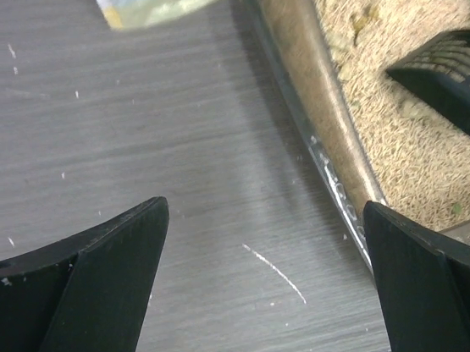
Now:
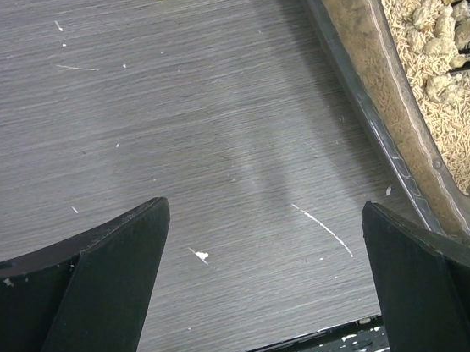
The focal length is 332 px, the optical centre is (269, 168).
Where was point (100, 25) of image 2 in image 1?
[55, 51]
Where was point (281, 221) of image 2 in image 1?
[231, 262]
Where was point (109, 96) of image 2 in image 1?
[58, 124]
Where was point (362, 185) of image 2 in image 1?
[318, 228]
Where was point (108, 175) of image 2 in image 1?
[50, 206]
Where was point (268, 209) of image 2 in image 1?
[217, 248]
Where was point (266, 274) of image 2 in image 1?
[212, 318]
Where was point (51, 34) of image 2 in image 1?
[2, 57]
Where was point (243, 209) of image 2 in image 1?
[191, 247]
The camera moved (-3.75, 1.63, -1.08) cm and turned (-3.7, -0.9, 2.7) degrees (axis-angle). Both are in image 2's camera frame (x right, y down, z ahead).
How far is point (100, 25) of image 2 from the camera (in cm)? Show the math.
Match in image 1: (55, 51)
Lens distortion: small
Corrected for the turn = (55, 51) rotated by (3.7, 0.9, -2.7) degrees = (51, 38)
Shift in x = 51 - 100 = -49 px
Pixels from centre = 51 - 269 = -218 px
Depth = (focal length * move right - pixels from centre * move ahead) / shift = (332 * (-3.75) - (-218) * (-1.08)) / (-49) = (-1245 - 235.44) / (-49) = -1480.44 / (-49) = 30.2 cm
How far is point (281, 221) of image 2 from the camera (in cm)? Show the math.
Match in image 1: (231, 262)
Lens distortion: small
Corrected for the turn = (231, 262) rotated by (3.7, 0.9, -2.7) degrees = (241, 241)
Shift in x = 241 - 281 = -40 px
Pixels from centre = 241 - 269 = -28 px
Depth = (focal length * move right - pixels from centre * move ahead) / shift = (332 * (-3.75) - (-28) * (-1.08)) / (-40) = (-1245 - 30.24) / (-40) = -1275.24 / (-40) = 31.9 cm
